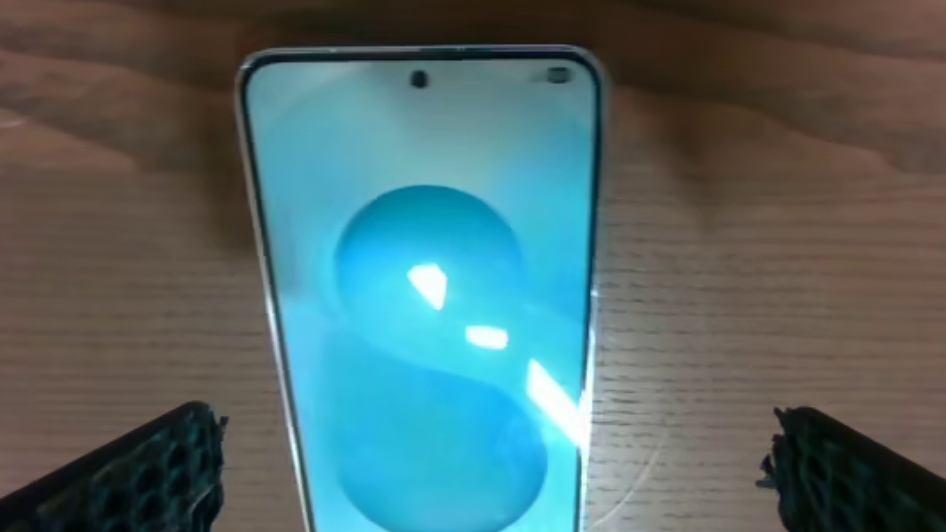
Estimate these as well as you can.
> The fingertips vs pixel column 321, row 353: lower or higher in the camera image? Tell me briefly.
In the camera image, the fingertips appear lower than pixel column 321, row 353.
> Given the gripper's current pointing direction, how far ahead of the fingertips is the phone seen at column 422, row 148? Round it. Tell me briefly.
Still 4cm.
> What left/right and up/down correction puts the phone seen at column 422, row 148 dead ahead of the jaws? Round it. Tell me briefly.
About 1cm to the left and 4cm up.
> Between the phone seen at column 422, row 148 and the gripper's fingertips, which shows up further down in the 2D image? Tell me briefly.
The gripper's fingertips are further down in the 2D image.
